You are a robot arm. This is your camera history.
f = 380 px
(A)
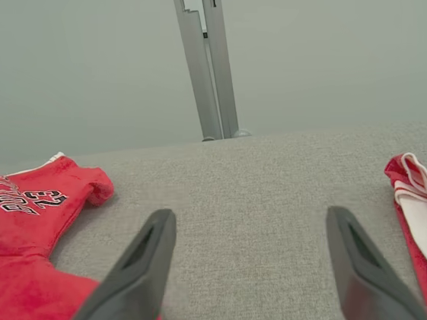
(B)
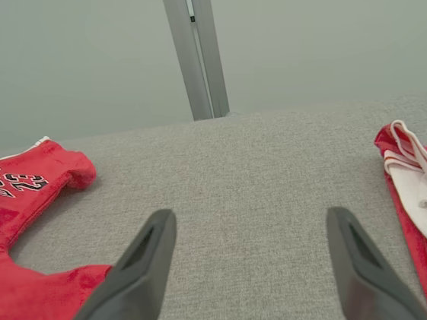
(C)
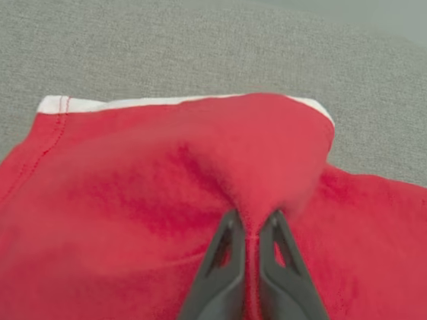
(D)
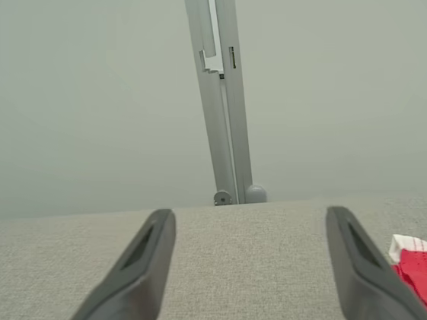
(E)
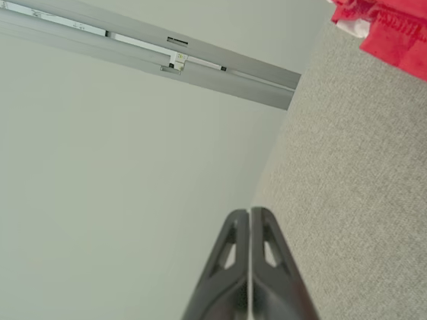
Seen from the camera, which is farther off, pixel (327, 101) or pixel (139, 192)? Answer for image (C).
pixel (327, 101)
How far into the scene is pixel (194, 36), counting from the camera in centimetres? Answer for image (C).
31.0
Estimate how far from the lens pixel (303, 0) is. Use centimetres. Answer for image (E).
64.7
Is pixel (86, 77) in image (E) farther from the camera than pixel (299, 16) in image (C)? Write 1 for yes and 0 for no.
1
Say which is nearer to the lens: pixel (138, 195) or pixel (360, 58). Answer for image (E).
pixel (360, 58)
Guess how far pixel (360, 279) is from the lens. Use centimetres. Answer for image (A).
7.8
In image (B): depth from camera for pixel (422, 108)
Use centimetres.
36.4
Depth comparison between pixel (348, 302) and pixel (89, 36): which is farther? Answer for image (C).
pixel (89, 36)
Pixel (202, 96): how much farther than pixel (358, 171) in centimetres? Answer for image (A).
39.7
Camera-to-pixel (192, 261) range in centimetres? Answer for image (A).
25.5
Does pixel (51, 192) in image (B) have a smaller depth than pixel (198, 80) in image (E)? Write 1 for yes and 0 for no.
1
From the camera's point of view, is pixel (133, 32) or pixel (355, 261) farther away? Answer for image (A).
pixel (133, 32)
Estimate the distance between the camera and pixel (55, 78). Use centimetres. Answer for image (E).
68.0
